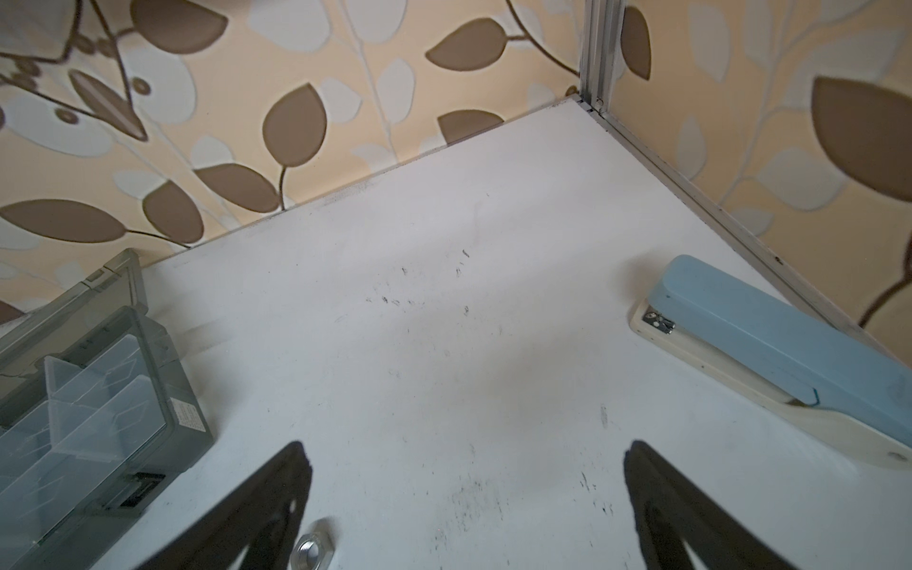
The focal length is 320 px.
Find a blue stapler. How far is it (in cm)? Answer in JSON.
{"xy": [805, 371], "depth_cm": 18.3}
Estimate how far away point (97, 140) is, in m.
0.390
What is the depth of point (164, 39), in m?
0.346
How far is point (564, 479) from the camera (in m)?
0.221
